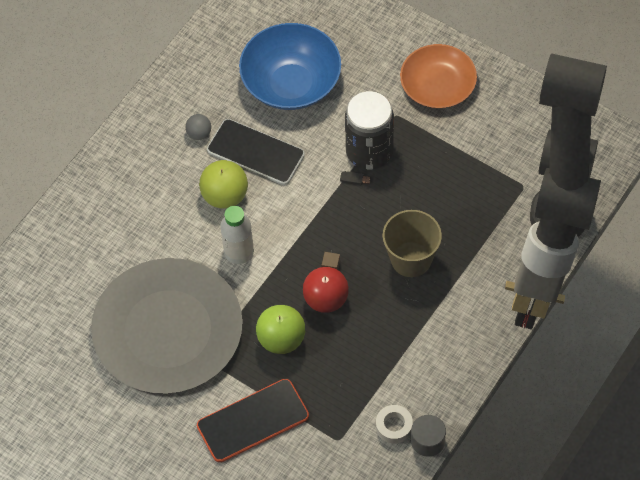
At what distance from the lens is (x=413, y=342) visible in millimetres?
3109

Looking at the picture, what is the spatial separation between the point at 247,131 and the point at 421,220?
35.0 cm

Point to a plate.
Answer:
(166, 325)

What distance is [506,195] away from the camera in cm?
323.3

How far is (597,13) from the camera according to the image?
4.172 m

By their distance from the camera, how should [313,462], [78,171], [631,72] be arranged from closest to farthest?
[313,462] < [78,171] < [631,72]

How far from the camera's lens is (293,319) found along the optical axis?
3060mm

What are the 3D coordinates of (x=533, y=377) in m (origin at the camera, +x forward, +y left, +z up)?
(3.770, -0.402, -0.259)

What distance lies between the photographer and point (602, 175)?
10.654 ft

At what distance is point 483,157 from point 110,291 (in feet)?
2.121

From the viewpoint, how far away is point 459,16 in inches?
164.47

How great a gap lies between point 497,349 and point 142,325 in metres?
0.555

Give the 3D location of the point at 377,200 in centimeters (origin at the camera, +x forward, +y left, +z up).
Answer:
(323.5, -9.3, 6.4)

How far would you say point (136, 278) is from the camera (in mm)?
3160

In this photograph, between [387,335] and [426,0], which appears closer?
[387,335]

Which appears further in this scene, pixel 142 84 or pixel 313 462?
pixel 142 84

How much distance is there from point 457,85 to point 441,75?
1.30 inches

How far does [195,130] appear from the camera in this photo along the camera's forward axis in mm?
3267
